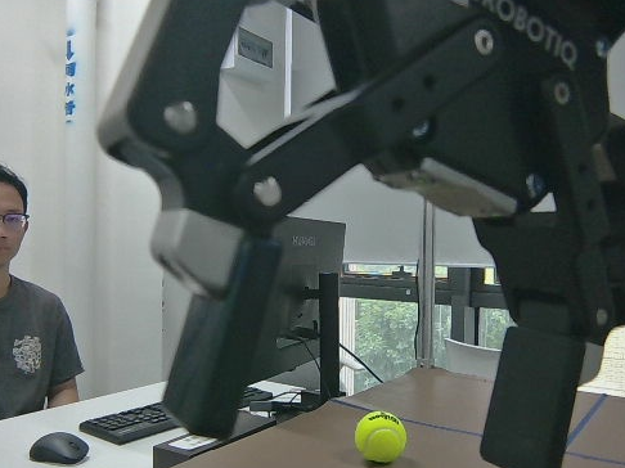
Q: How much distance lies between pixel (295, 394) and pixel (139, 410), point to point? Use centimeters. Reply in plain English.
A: Estimated: 37.0 cm.
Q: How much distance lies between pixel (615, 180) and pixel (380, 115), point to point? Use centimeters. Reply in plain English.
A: Estimated: 8.8 cm.
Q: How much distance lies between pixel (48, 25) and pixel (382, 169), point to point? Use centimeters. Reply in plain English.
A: Estimated: 273.9 cm.
